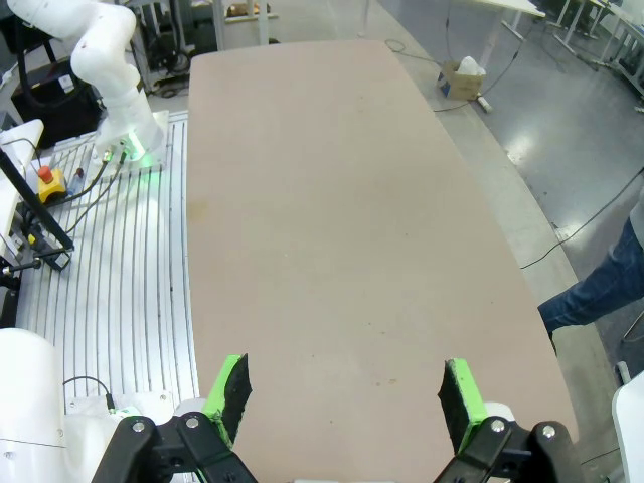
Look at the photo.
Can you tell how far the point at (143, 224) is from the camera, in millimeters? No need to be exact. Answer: 803
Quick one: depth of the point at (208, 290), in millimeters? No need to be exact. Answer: 579
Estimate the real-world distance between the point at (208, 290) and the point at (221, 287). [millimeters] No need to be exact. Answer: 23
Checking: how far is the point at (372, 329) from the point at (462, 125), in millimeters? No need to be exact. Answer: 2161
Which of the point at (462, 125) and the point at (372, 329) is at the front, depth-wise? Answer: point at (372, 329)
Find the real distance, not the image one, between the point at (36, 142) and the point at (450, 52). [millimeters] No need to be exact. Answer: 3166
